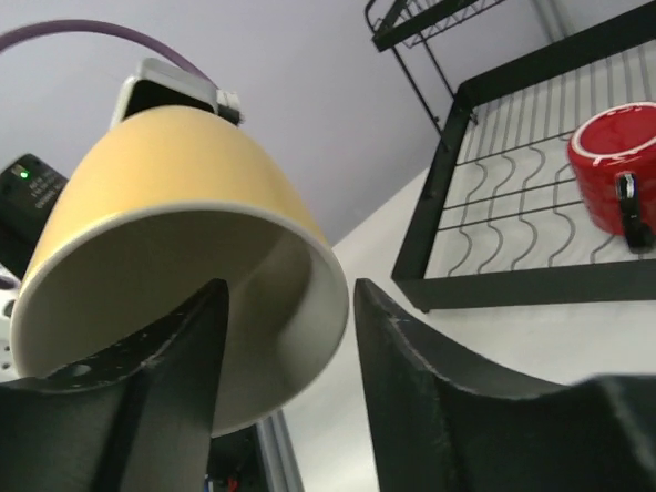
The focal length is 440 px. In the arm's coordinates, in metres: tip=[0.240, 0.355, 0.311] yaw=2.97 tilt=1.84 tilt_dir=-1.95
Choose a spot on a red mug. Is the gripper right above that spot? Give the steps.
Red mug: at (613, 147)
Spot straight below the gripper: (298, 296)
Offset right in the picture ≈ 0.197 m
Offset up in the picture ≈ 0.216 m
Picture right, in the arm's axes = (cos(yaw), sin(yaw)) = (cos(2.97), sin(2.97)) = (-0.985, 0.171)
Picture up, in the arm's axes = (-sin(yaw), cos(yaw)) = (-0.171, -0.985)
Move = offset right · picture right + offset up · picture up = 0.197 · (-0.985, 0.171) + 0.216 · (-0.171, -0.985) = (-0.231, -0.179) m
Target = tip + move = (0.240, 0.355) + (-0.231, -0.179) = (0.009, 0.176) m
Distance to move = √((-0.231)² + (-0.179)²) = 0.292 m
Lined up (within 0.02 m)? 0.292 ≥ 0.02, so no
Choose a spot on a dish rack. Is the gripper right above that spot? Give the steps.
Dish rack: at (502, 232)
Spot straight below the gripper: (298, 296)
Offset right in the picture ≈ 0.099 m
Offset up in the picture ≈ 0.293 m
Picture right, in the arm's axes = (cos(yaw), sin(yaw)) = (cos(2.97), sin(2.97)) = (-0.985, 0.171)
Picture up, in the arm's axes = (-sin(yaw), cos(yaw)) = (-0.171, -0.985)
Move = offset right · picture right + offset up · picture up = 0.099 · (-0.985, 0.171) + 0.293 · (-0.171, -0.985) = (-0.148, -0.272) m
Target = tip + move = (0.240, 0.355) + (-0.148, -0.272) = (0.092, 0.083) m
Distance to move = √((-0.148)² + (-0.272)²) = 0.310 m
Lined up (within 0.02 m)? 0.310 ≥ 0.02, so no
